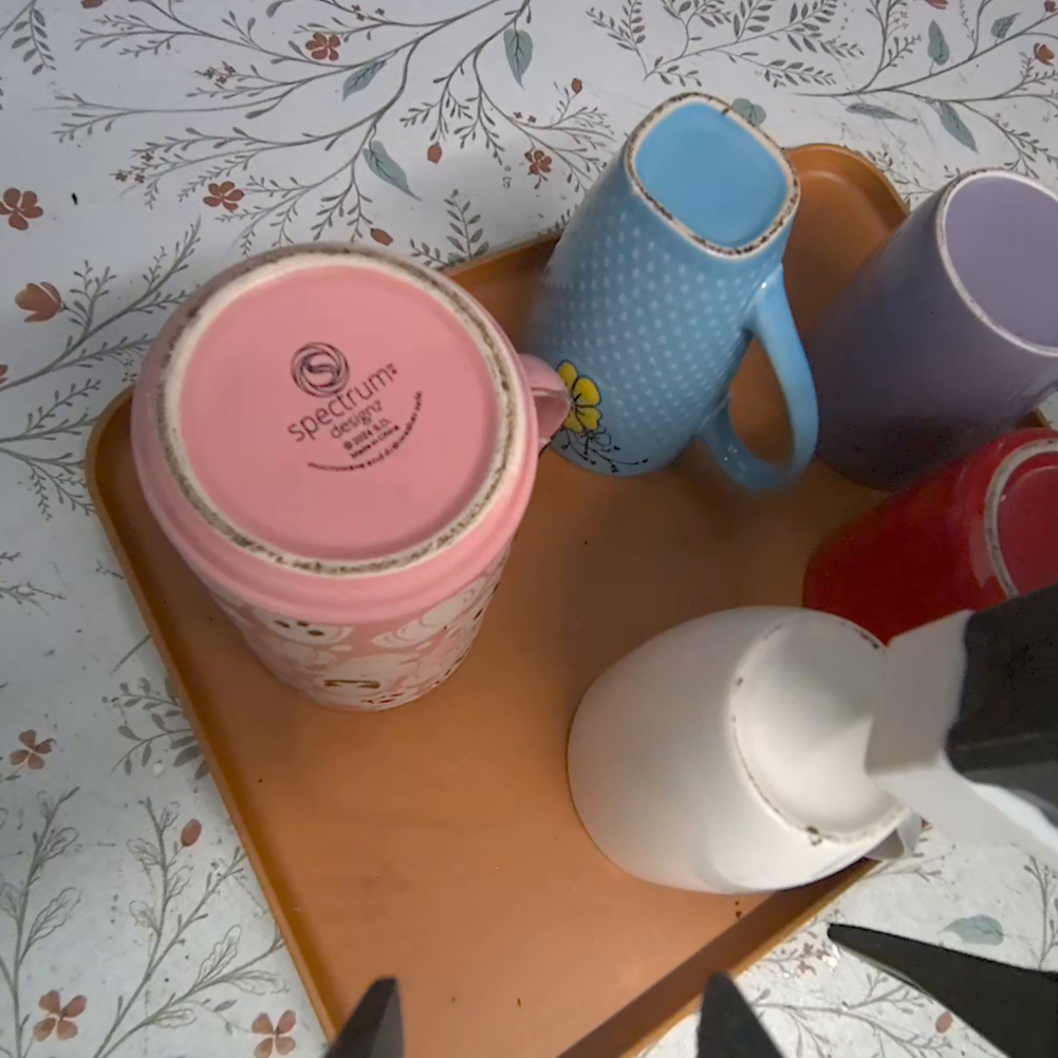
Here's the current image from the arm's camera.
Is the purple mug at pixel (966,323) neither left of the centre nor in the exact middle of the photo?
=> yes
Suppose the purple mug at pixel (966,323) slid a tiny bit left within the picture. Would its on-screen distance from the white mug at pixel (727,794) grow?
=> no
Shove the white mug at pixel (727,794) toward the red mug at pixel (1029,513): does it go left or right in this picture?
=> right
Would it be incorrect to say the pink mug at pixel (347,420) sits farther from the lens than the purple mug at pixel (966,323)?
=> yes
Does a leftward nudge carry the pink mug at pixel (347,420) away from the centre or toward the centre of the image?
=> away from the centre
If this photo were flipped left-to-right, would the red mug at pixel (1029,513) be to the right or left of the pink mug at pixel (347,420)?
=> left
